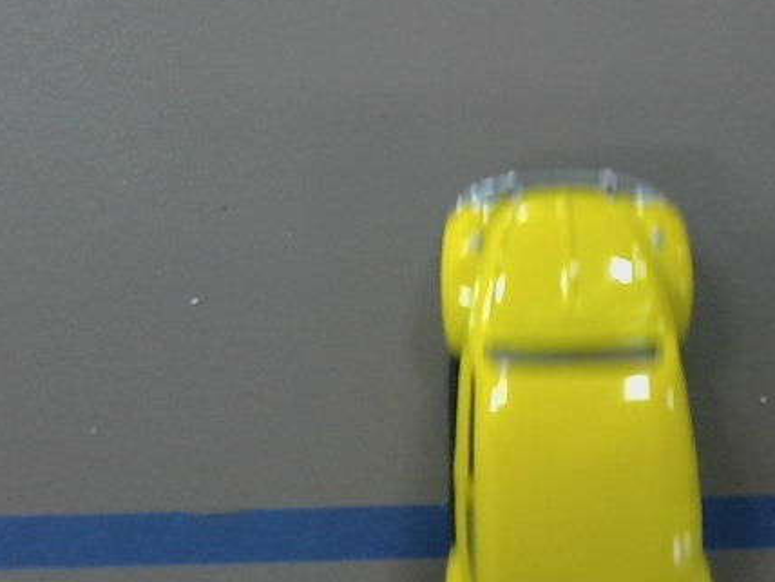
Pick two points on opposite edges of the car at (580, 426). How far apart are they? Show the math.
Real size ≈ 4.1 cm
Edges: (451, 428), (690, 425)
Size in the image = sqrt((690 - 451)^2 + (428 - 425)^2) = 239 px
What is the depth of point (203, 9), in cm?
19.7
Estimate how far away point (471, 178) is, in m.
0.187
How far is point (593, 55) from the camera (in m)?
0.195
